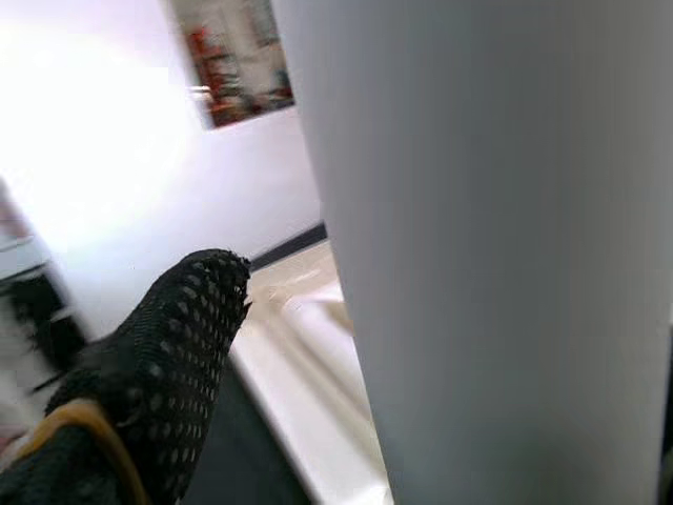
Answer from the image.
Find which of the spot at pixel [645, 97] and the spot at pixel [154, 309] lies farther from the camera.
the spot at pixel [154, 309]

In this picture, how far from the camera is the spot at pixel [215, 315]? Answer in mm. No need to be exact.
76mm

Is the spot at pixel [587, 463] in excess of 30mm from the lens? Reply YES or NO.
YES

